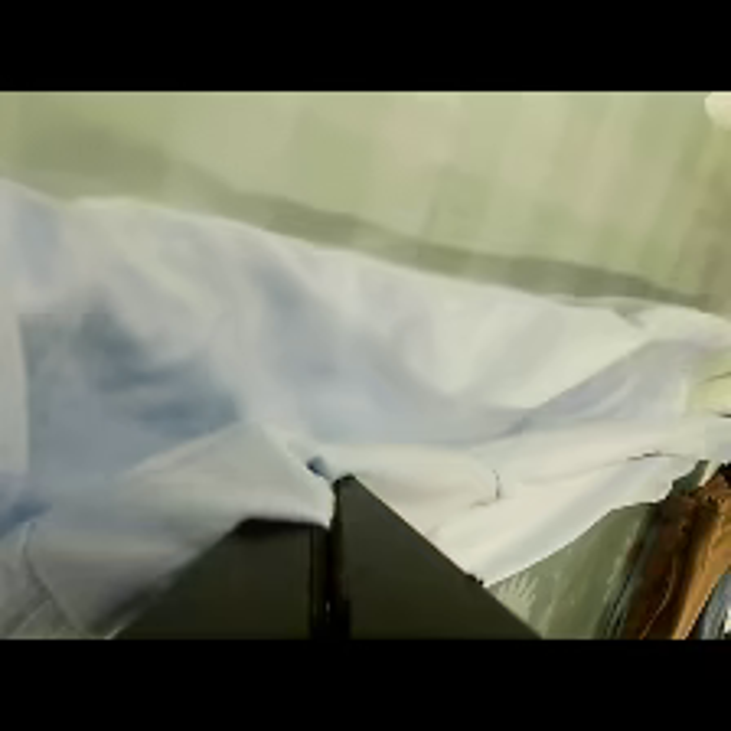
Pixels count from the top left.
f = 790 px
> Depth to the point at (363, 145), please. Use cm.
24.6
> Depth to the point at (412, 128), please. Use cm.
26.1
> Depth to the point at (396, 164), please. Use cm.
26.2
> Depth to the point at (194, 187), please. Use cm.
20.4
